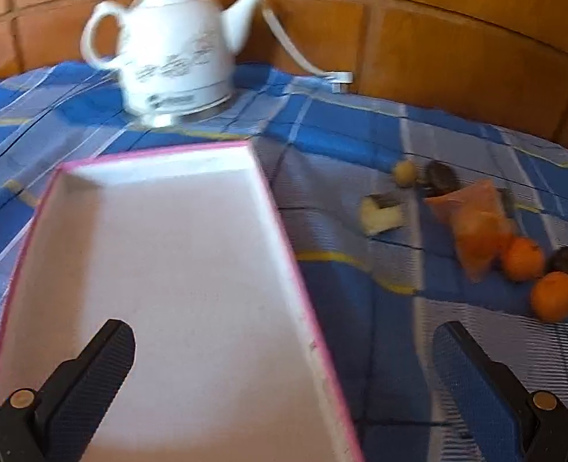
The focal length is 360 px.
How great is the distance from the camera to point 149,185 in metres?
0.312

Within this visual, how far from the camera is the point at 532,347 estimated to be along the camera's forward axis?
21.2 cm

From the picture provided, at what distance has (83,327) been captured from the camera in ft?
0.657

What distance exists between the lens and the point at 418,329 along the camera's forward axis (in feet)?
0.737

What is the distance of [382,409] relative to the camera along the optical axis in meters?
0.177

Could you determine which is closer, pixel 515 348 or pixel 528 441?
pixel 528 441

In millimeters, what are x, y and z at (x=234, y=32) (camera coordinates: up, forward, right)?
(243, 389, -62)

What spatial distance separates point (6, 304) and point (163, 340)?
4.24 inches

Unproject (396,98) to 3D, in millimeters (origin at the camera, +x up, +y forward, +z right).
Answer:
(218, 541, 187)

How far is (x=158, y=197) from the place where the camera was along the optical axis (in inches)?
11.84

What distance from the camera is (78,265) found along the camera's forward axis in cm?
23.8

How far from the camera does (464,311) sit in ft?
0.774

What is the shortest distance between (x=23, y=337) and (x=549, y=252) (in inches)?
18.11

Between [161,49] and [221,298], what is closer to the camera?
[221,298]

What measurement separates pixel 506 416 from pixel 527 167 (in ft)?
1.564

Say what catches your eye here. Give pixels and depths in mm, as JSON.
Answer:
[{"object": "pink-rimmed white tray", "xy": [193, 277], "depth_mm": 240}, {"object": "oranges", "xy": [554, 296], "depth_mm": 215}, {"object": "white ceramic kettle", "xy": [175, 45], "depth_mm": 349}]

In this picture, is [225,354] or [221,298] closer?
[225,354]

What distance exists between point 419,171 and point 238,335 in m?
0.272
